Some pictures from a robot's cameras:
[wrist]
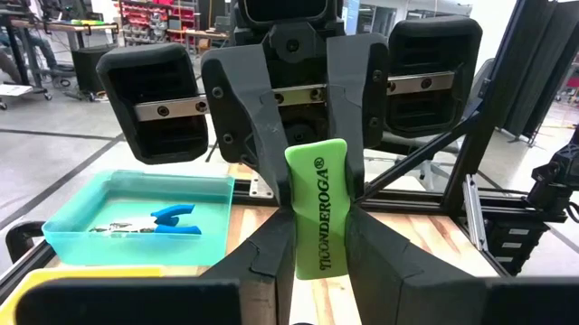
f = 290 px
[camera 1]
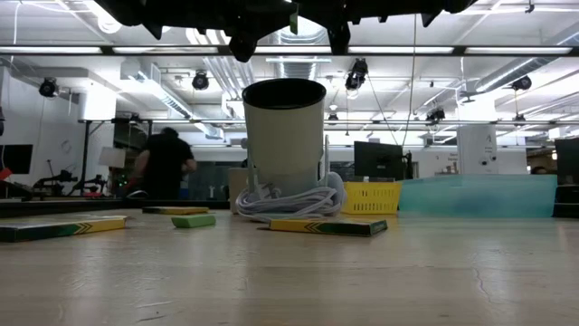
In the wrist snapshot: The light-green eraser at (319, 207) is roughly 0.020 meters across.
